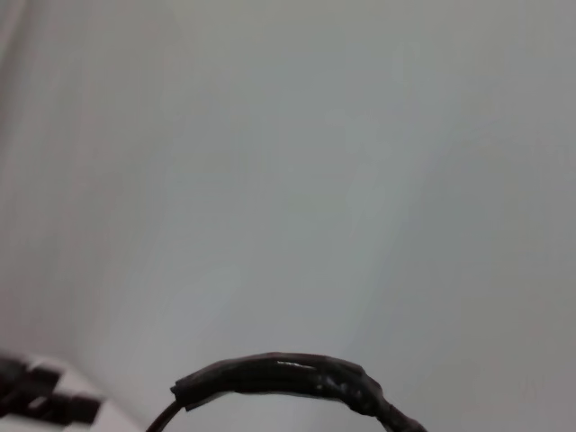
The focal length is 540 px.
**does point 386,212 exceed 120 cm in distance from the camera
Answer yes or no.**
no

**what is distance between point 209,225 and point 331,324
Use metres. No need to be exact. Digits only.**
0.20

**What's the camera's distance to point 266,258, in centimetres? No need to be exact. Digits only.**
56

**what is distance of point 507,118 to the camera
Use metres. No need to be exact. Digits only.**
0.45

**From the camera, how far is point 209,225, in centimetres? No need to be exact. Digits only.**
62

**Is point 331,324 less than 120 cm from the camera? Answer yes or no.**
yes

